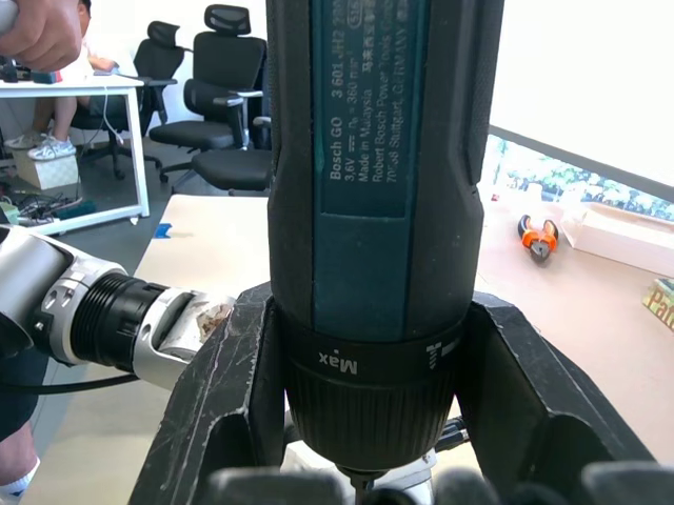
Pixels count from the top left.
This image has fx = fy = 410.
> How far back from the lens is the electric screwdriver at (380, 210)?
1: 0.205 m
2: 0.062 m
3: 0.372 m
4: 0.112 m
2: 0.062 m
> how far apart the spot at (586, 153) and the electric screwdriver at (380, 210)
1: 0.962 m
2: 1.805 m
1: 0.962 m
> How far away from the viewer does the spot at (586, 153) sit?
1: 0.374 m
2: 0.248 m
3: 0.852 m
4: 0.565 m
3: 0.852 m
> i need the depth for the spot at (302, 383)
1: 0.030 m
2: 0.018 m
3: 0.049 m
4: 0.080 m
4: 0.080 m
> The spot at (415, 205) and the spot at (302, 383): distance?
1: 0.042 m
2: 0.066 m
1: 0.042 m
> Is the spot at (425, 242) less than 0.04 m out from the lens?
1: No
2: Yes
1: No
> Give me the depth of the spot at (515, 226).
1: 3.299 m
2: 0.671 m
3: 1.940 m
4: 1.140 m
2: 0.671 m
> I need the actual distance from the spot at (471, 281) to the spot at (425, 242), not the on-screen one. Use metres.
0.016 m
